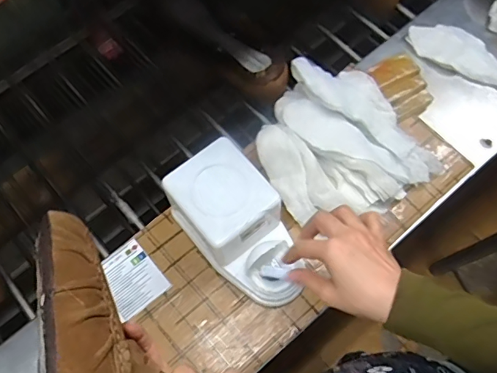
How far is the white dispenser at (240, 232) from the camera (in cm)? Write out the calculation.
Edge pixels: (187, 159), (298, 296)
Physical size ≈ 21.1 cm
Size in the image = √((298 − 187)² + (296 − 159)²) = 176 px
Focal length ≈ 460 px
Distance = focal length × physical size / size in the image = 460 × 21.1 / 176 = 55.1 cm
